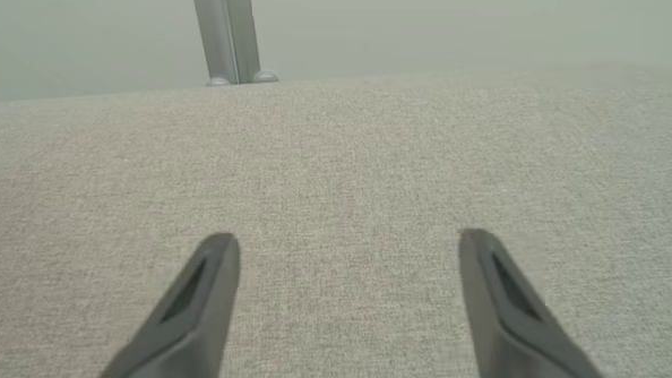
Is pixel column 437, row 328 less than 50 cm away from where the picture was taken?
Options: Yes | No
Yes
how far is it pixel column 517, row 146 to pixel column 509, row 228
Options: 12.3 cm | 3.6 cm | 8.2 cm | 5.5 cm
8.2 cm
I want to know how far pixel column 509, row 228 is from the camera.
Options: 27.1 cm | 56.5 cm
27.1 cm
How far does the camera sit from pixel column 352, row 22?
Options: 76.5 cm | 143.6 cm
76.5 cm
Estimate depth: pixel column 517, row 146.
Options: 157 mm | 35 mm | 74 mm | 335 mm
335 mm
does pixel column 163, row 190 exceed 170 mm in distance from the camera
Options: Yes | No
Yes
